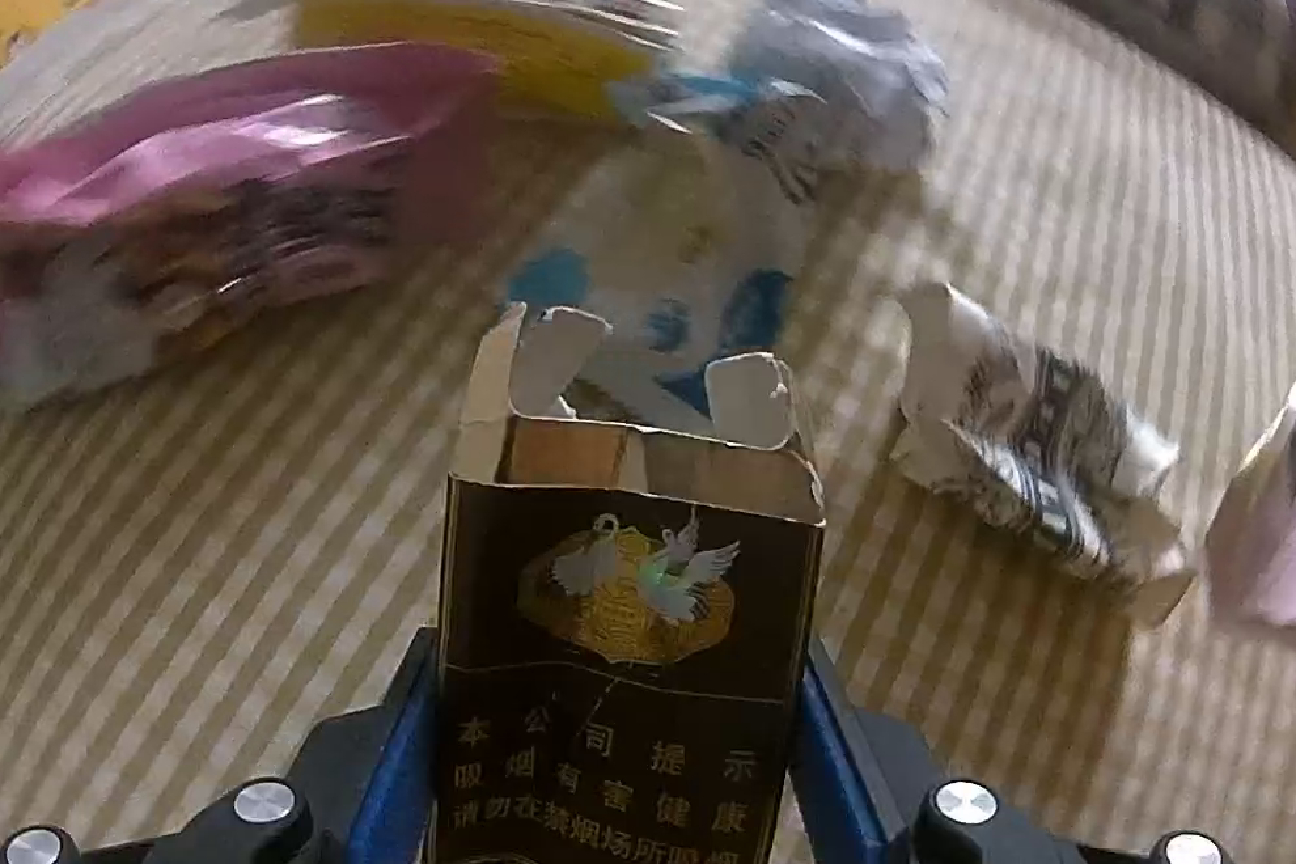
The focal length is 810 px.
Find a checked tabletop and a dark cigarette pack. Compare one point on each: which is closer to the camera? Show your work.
Checked tabletop: pixel (117, 617), depth ≈ 16.4 cm
Dark cigarette pack: pixel (623, 682), depth ≈ 10.1 cm
Compare the depths: 10.1 < 16.4
Closer: dark cigarette pack
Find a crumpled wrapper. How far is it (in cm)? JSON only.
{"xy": [1034, 460], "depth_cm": 17.7}
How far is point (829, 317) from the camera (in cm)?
21.9
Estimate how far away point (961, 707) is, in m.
0.175
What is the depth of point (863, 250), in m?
0.231
